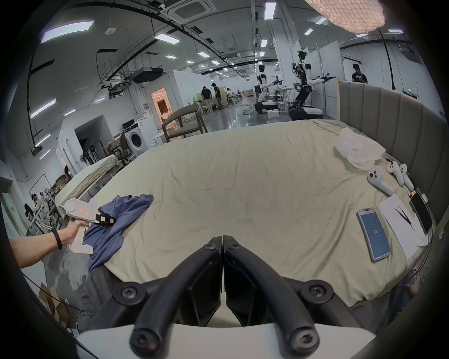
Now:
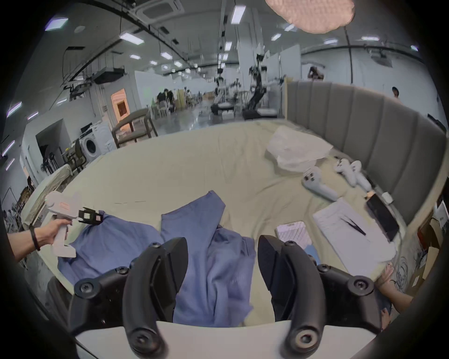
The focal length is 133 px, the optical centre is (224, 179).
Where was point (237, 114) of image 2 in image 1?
[281, 113]
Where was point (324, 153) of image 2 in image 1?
[380, 155]
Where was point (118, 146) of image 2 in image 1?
[167, 140]
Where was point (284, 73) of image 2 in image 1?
[326, 71]
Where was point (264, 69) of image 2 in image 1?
[308, 67]
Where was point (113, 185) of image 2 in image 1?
[185, 174]
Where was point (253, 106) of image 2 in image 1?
[299, 105]
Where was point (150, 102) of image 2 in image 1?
[191, 100]
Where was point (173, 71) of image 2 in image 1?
[211, 69]
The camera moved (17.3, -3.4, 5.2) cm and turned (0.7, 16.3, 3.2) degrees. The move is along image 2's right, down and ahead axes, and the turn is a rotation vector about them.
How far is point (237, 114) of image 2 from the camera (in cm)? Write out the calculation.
Match in image 1: (281, 113)
Lens distortion: too large to triangulate
Depth ≈ 351.4 cm
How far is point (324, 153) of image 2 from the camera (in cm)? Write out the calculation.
Match in image 1: (380, 155)
Lens distortion: too large to triangulate
Depth ≈ 42.6 cm
